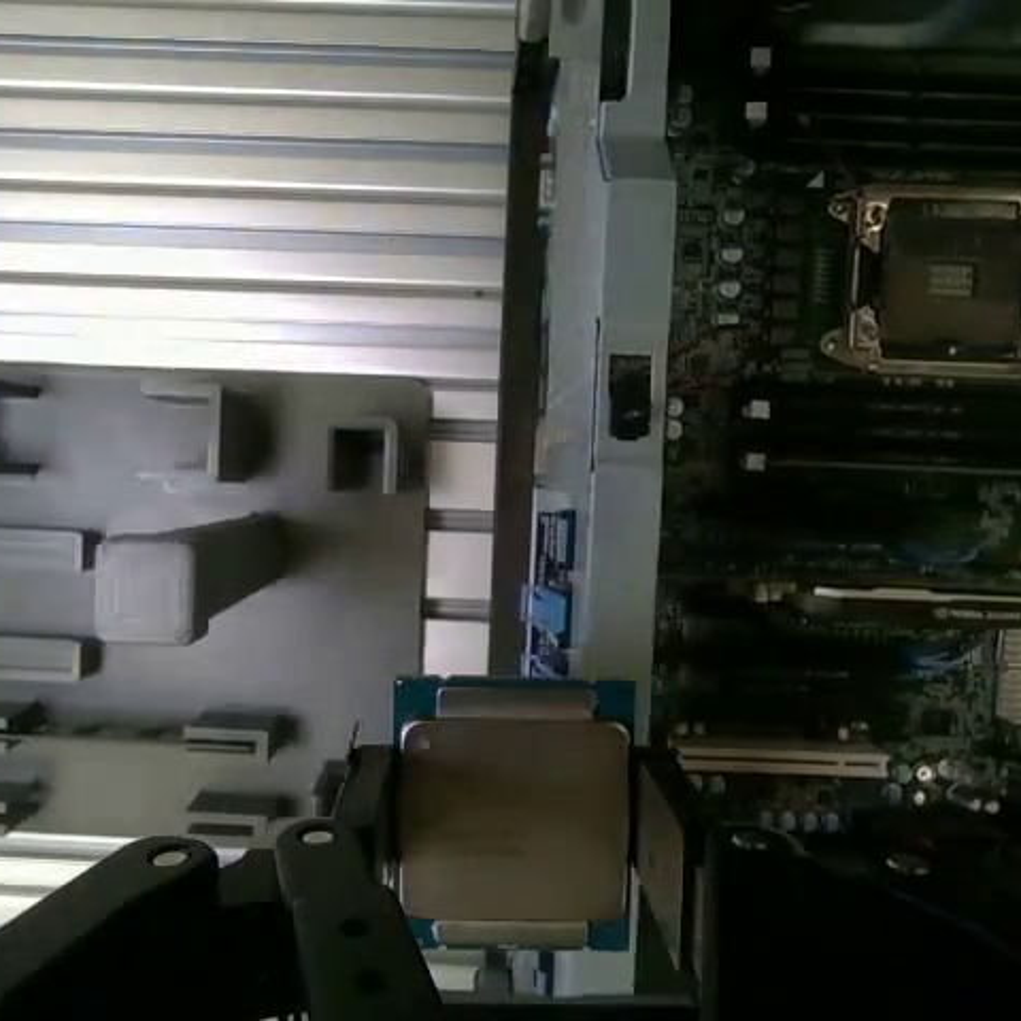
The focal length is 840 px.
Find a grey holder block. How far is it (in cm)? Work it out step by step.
Pixel: (164, 583)
Opposite edges: (182, 530), (199, 637)
Size in the image = sqrt((199 - 182)^2 + (637 - 530)^2) = 108 px
Physical size ≈ 3.0 cm
Depth = focal length * physical size / size in the image = 840 * 3.0 / 108 = 23.3 cm
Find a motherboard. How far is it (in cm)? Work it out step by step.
Pixel: (894, 554)
Opposite edges: (891, 52), (891, 811)
Size in the image = 811 - 52 = 759 px
Physical size ≈ 31.0 cm
Depth = focal length * physical size / size in the image = 840 * 31.0 / 759 = 34.3 cm
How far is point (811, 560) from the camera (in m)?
0.346
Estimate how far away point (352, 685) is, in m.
0.370
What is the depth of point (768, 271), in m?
0.339
